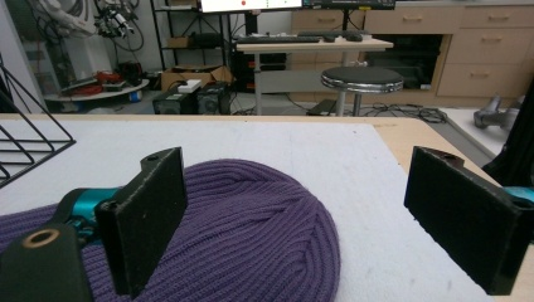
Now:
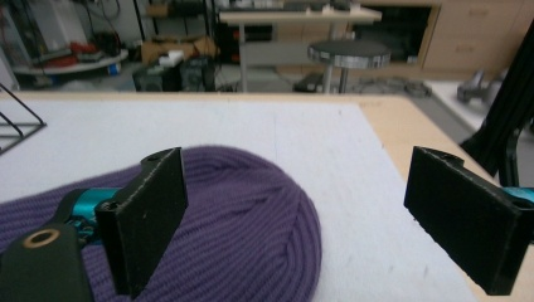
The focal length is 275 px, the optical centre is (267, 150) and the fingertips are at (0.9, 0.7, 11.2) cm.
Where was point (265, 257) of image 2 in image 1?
[284, 264]
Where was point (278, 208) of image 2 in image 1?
[296, 218]
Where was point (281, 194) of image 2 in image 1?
[299, 205]
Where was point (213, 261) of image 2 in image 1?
[233, 265]
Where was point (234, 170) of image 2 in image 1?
[253, 182]
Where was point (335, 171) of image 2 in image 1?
[351, 186]
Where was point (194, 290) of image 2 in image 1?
[214, 292]
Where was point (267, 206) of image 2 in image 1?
[285, 216]
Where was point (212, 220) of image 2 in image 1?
[231, 228]
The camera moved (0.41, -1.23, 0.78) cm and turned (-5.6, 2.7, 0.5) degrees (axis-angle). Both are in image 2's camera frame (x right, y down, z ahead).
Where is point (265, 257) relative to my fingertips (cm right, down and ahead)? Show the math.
Match in image 1: (284, 264)
Lens distortion: small
With the camera's turn undone = (284, 264) rotated by (5.6, -2.7, -0.5) degrees = (271, 233)
Shift in y = 233 - 257 = -24 px
Pixels from centre = 233 - 150 = 83 px
Depth = (focal length * move down - pixels from centre * move ahead) / shift = (275 * (-1.23) - 83 * 0.78) / (-24) = (-338.25 - 64.74) / (-24) = -402.99 / (-24) = 16.8 cm
Right of the camera = (x - centre x) * depth / focal length = (265 - 267) * 16.8 / 275 = -0.1 cm
Down from the camera = (y - centre y) * depth / focal length = (257 - 150) * 16.8 / 275 = 6.5 cm
From the fingertips = (right, down, depth) - fingertips = (-0.1, 6.5, 16.8) - (0.9, 0.7, 11.2) = (-1.0, 5.8, 5.6) cm
Between the fingers? no
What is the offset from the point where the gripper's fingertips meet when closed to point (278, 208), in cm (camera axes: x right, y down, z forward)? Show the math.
Match in image 1: (296, 218)
Lens distortion: small
With the camera's turn undone = (296, 218) rotated by (5.6, -2.7, -0.5) degrees = (283, 190)
Shift in y = 190 - 208 = -18 px
Pixels from centre = 190 - 150 = 40 px
Depth = (focal length * move down - pixels from centre * move ahead) / shift = (275 * (-1.23) - 40 * 0.78) / (-18) = (-338.25 - 31.2) / (-18) = -369.45 / (-18) = 20.5 cm
Right of the camera = (x - centre x) * depth / focal length = (278 - 267) * 20.5 / 275 = 0.8 cm
Down from the camera = (y - centre y) * depth / focal length = (208 - 150) * 20.5 / 275 = 4.3 cm
From the fingertips = (right, down, depth) - fingertips = (0.8, 4.3, 20.5) - (0.9, 0.7, 11.2) = (-0.1, 3.6, 9.3) cm
Between the fingers? no
